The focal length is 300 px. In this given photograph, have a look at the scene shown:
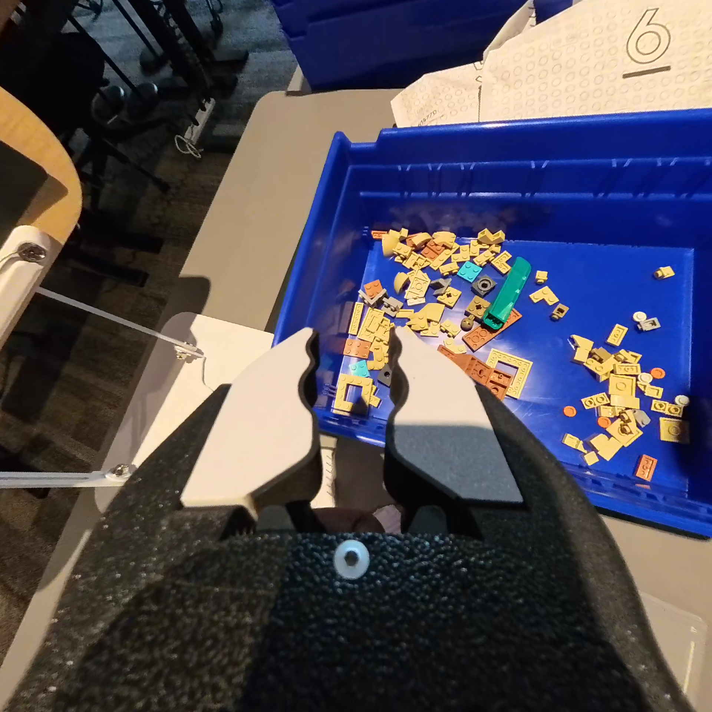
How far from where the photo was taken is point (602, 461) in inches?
8.47

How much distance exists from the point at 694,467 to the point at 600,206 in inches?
7.53

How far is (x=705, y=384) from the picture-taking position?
0.665 ft

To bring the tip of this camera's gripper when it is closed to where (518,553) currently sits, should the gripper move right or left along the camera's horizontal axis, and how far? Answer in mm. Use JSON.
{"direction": "right", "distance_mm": 30}

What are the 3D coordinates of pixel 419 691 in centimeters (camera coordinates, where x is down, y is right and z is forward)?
(4.1, 0.8, 3.7)

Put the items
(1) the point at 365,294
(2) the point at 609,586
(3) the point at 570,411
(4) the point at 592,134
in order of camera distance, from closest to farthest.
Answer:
(2) the point at 609,586 < (4) the point at 592,134 < (3) the point at 570,411 < (1) the point at 365,294

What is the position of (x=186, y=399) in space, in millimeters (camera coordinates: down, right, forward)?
(46, -176, 310)

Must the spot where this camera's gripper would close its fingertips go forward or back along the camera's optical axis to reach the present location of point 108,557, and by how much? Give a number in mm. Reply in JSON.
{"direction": "back", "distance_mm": 90}

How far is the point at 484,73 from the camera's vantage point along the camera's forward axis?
0.255 meters

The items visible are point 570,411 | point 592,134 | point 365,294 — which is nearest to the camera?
point 592,134

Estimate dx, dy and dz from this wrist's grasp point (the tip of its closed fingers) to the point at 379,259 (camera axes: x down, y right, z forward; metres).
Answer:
(-0.086, 0.024, 0.157)

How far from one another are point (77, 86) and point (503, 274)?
201.6cm

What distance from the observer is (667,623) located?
0.613ft

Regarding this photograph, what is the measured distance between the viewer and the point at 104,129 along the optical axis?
149.9 cm

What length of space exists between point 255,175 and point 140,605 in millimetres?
434

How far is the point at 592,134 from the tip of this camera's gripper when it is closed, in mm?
192

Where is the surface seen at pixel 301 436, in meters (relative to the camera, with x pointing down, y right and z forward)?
(0.020, -0.014, 0.075)

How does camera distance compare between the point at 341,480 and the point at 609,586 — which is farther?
the point at 341,480

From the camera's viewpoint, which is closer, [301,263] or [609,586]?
[609,586]

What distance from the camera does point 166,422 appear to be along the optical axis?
0.309 m

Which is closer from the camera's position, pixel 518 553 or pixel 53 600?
pixel 518 553

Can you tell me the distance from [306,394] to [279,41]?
94.90 inches

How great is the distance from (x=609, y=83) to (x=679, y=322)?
0.617 feet

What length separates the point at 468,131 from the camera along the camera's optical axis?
19.6 centimetres

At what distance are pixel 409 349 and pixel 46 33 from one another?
5.638 ft

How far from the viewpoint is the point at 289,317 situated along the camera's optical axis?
19.9 centimetres

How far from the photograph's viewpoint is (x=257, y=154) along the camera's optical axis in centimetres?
38.2
